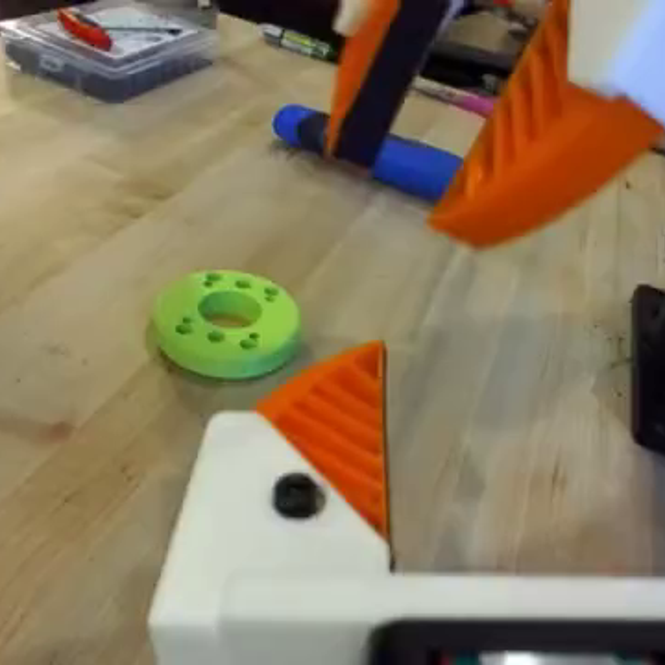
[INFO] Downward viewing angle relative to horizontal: 38°
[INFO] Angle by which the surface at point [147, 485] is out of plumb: 90°
